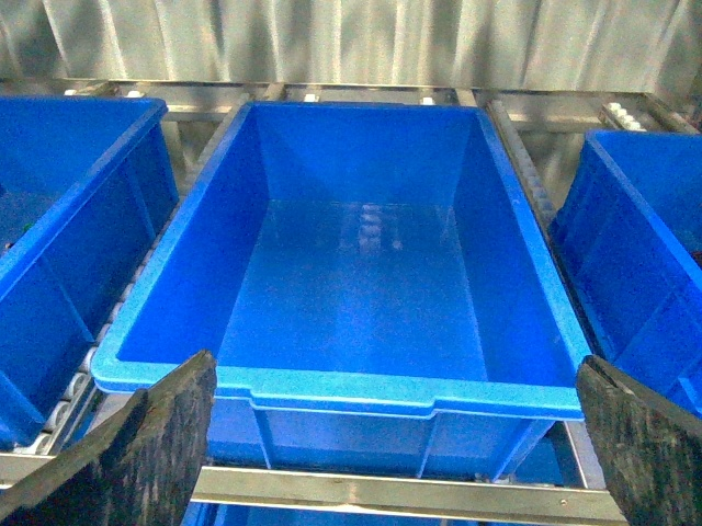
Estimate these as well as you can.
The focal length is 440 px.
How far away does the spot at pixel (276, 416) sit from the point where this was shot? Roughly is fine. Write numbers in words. Three hundred thirty-four millimetres
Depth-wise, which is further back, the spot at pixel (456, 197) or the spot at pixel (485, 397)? The spot at pixel (456, 197)
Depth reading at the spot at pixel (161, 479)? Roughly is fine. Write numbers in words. Seventy-nine millimetres
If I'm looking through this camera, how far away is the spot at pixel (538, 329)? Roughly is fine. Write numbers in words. Three hundred sixty-six millimetres
